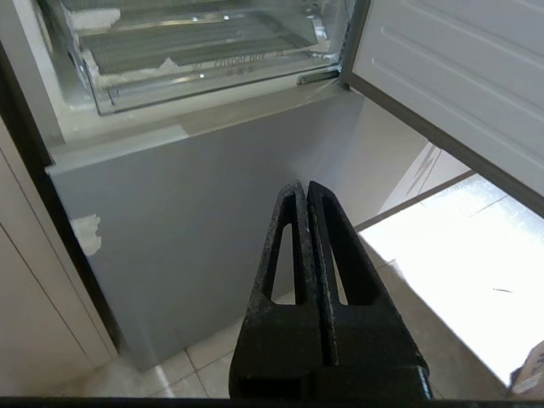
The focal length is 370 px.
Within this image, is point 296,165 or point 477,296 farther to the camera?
point 477,296

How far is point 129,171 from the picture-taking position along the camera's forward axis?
0.565 m

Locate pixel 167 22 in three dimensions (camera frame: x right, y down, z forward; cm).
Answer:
(-16.1, -28.0, 56.6)

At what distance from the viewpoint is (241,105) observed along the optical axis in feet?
2.137

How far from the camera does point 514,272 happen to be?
1.355m

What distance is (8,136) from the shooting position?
20.47 inches

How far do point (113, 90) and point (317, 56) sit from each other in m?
0.373

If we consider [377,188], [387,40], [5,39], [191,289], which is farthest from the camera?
[377,188]

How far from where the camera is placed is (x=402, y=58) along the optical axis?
0.585m

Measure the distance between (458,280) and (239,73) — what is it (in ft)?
3.642

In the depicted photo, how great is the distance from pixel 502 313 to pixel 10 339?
55.54 inches

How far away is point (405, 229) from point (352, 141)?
0.737 m

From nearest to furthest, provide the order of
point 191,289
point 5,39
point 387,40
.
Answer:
point 5,39 < point 387,40 < point 191,289

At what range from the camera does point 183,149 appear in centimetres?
59.9

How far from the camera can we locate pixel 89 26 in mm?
500

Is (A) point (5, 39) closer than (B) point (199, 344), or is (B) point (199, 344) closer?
(A) point (5, 39)

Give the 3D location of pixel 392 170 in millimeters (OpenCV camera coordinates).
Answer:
(392, -108, 1184)

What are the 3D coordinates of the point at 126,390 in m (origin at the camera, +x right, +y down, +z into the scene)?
(-0.388, 0.498, 0.978)

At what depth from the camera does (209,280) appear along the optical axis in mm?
891

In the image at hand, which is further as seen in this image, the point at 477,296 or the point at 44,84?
the point at 477,296

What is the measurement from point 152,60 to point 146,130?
11.3 centimetres

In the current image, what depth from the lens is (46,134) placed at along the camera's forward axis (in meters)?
0.524

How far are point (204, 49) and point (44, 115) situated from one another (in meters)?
0.271
